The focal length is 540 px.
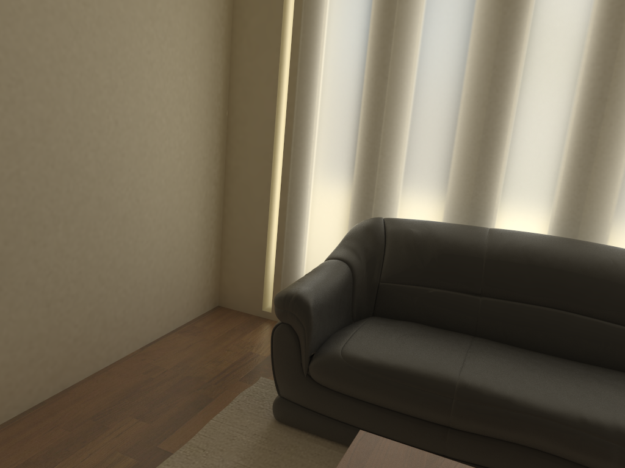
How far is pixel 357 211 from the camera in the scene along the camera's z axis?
323 centimetres

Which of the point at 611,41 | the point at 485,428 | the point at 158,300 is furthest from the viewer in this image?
the point at 158,300

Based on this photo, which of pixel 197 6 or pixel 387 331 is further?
pixel 197 6

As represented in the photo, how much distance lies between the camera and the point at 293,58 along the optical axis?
3.23m

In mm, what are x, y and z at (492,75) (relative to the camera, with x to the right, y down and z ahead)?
(929, -819, 2788)

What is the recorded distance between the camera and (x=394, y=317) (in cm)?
279

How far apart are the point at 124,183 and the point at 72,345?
83 centimetres

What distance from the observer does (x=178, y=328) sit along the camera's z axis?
339cm

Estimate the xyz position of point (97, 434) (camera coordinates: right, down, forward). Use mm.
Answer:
(-920, 858, 2315)

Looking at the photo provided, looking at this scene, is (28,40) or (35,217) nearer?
(28,40)

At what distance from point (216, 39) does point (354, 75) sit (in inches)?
34.3

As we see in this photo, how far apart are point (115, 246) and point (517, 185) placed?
6.91 feet

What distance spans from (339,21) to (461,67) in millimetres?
743

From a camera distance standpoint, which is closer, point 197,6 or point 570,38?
point 570,38

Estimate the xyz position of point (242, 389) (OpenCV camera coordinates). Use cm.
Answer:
(-36, 80, 276)

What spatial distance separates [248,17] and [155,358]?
2.09 m

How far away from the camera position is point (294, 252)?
11.3 feet

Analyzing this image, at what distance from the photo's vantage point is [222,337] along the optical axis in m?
3.33

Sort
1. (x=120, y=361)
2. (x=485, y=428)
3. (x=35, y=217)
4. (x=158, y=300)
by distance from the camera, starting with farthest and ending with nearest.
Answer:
(x=158, y=300), (x=120, y=361), (x=35, y=217), (x=485, y=428)

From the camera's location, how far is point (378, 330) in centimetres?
251

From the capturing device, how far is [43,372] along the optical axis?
8.16 feet

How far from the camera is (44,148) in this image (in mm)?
2279

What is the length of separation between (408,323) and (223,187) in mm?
1606
